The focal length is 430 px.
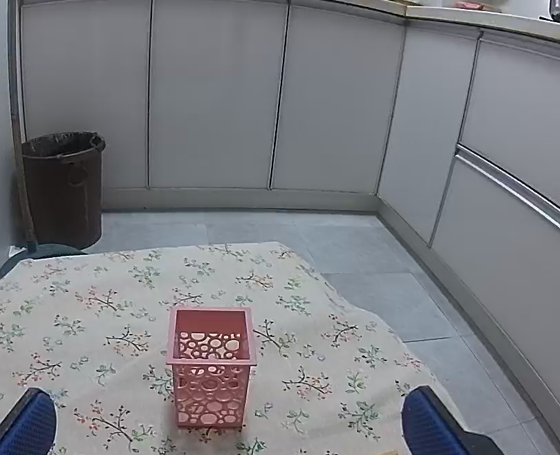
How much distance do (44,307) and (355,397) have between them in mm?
415

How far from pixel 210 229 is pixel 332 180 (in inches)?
18.54

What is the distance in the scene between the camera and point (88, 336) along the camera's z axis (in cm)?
47.2

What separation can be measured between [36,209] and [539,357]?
1309mm

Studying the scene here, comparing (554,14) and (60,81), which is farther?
(60,81)

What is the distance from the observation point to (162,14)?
3.641 feet

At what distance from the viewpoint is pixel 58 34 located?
1.05 meters

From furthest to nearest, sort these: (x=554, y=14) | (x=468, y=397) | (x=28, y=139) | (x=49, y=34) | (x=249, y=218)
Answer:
(x=249, y=218), (x=28, y=139), (x=49, y=34), (x=554, y=14), (x=468, y=397)

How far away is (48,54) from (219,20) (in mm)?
521

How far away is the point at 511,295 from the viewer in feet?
2.91

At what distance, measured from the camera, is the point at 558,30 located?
0.67 metres

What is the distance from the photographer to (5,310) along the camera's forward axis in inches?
19.02

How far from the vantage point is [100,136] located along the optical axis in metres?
1.23

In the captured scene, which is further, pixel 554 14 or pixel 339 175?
pixel 339 175

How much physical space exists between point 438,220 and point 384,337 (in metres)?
0.73

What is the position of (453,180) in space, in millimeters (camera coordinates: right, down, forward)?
(483, -139, 1117)

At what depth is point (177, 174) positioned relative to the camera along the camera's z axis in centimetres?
135.8

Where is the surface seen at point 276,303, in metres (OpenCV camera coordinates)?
(-0.004, 0.105, 0.582)

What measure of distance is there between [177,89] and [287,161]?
1.437ft

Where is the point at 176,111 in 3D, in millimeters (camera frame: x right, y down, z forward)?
(-311, -363, 1261)

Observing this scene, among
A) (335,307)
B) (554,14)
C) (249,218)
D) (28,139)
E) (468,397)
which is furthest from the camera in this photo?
(249,218)

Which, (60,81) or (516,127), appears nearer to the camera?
(516,127)

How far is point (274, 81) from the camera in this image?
4.227ft
